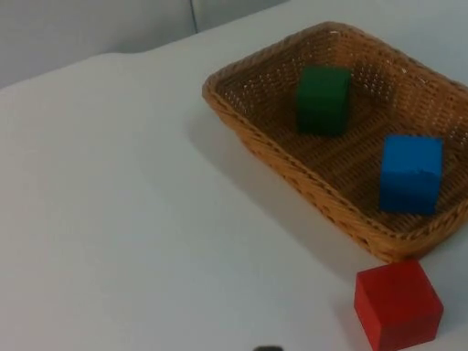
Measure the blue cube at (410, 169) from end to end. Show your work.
Actual size ≈ 6.7 cm
Edges: (408, 212), (413, 136)
Apparent size = √((413 - 408)² + (212 - 136)²) = 76 px
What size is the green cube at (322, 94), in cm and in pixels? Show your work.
Actual size ≈ 6.8 cm
Edges: (320, 135), (324, 66)
Apparent size = √((324 - 320)² + (135 - 66)²) = 69 px
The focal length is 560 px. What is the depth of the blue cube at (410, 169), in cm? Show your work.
Distance = focal length · actual size / apparent size = 560 · 6.7 / 76 = 49.4 cm
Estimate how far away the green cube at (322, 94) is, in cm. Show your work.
Distance = focal length · actual size / apparent size = 560 · 6.8 / 69 = 55.2 cm
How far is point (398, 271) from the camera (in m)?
0.420
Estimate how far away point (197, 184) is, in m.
0.555
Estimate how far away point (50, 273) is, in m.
0.487
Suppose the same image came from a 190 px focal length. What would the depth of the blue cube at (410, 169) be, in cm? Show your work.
Distance = focal length · actual size / apparent size = 190 · 6.7 / 76 = 16.8 cm
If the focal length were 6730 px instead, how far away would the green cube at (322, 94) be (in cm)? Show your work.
Distance = focal length · actual size / apparent size = 6730 · 6.8 / 69 = 663.2 cm
